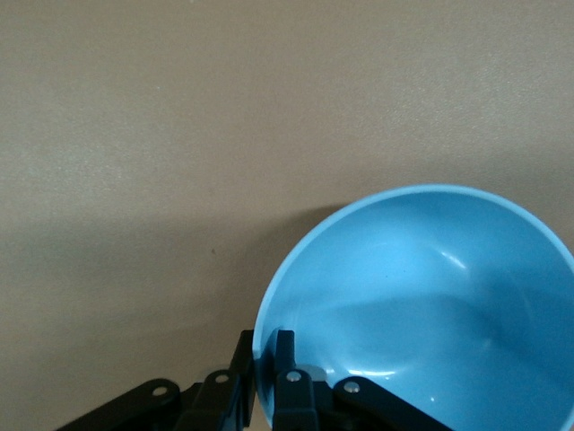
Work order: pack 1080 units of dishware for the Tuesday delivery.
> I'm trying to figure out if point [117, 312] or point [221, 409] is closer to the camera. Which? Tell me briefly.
Going with point [221, 409].
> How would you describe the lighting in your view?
Dim and uneven, with soft shadows
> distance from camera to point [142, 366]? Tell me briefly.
Looks like 0.190 m.
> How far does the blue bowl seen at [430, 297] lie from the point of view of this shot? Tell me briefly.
It's about 0.180 m away.
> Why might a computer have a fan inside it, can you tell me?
A fan moves air through the computer to keep its parts from overheating.
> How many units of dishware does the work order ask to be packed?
The work order asks for 1080 units of dishware to be packed.
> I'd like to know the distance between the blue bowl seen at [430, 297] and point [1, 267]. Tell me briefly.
Somewhere around 0.227 m.
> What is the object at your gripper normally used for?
It's normally used for holding or serving food.
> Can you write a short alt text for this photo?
Black gripper fingers hold the rim of a shiny blue bowl above a plain beige surface.
